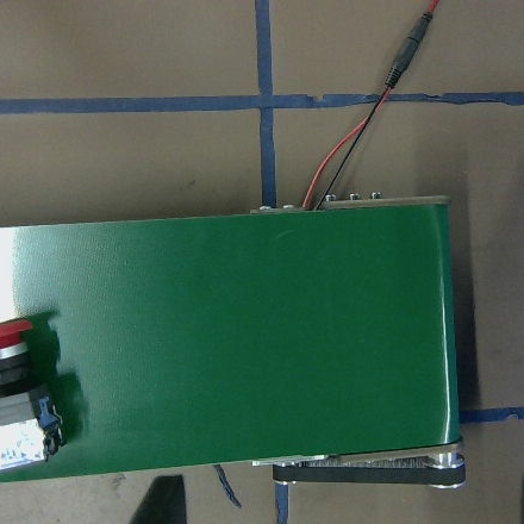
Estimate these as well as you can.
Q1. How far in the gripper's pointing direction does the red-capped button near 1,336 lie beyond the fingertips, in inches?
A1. Around 6.0in

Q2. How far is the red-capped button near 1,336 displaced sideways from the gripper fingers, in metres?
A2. Left 0.186m

